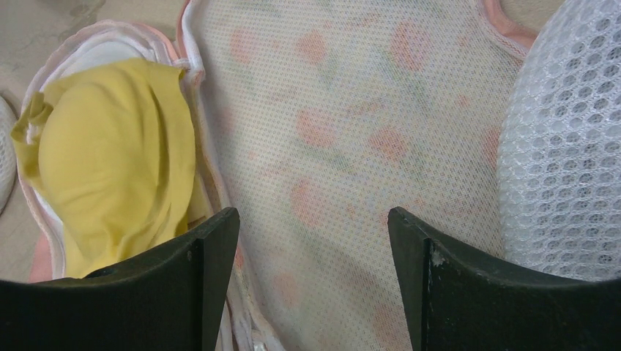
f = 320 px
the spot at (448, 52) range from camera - 16 cm
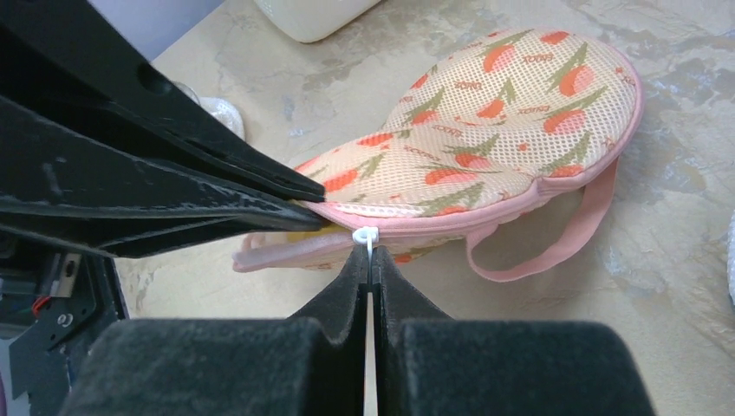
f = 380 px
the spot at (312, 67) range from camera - 43 cm
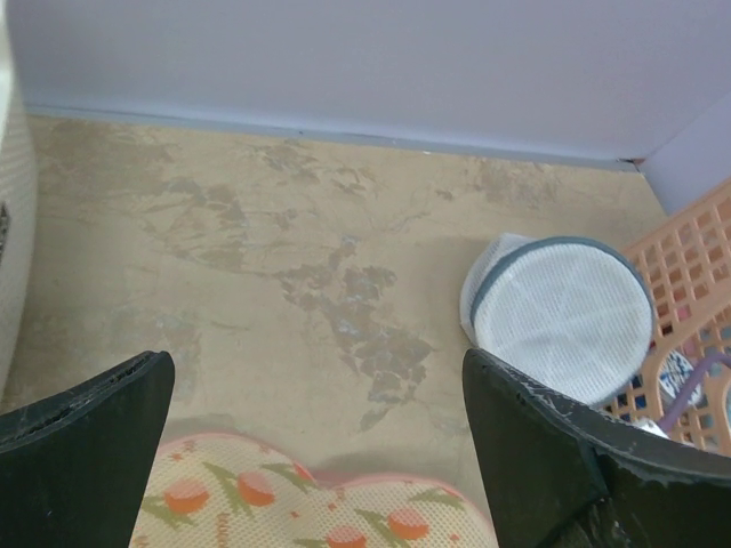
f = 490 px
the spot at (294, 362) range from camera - 44 cm
